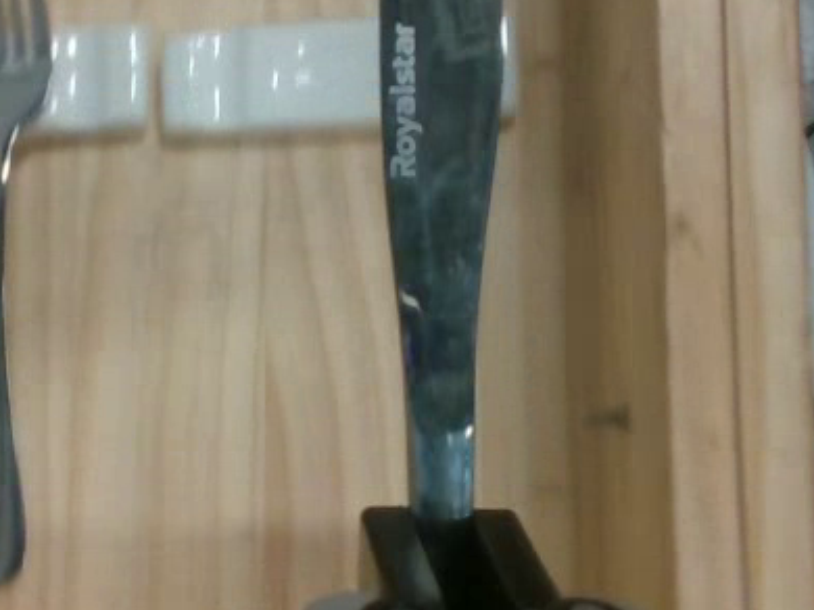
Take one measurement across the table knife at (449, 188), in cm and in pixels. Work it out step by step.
Real size ≈ 1.5 cm
Opposite edges: (387, 188), (491, 188)
Size in the image = 491 − 387 = 104 px
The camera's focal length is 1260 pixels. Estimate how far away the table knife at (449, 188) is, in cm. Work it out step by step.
Depth = focal length × real size / size in the image = 1260 × 1.5 / 104 = 18.2 cm
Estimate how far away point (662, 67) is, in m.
0.322
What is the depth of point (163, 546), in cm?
40.4
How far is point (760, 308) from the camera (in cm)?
31.1
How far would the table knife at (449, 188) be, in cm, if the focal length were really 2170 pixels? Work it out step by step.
Depth = focal length × real size / size in the image = 2170 × 1.5 / 104 = 31.3 cm
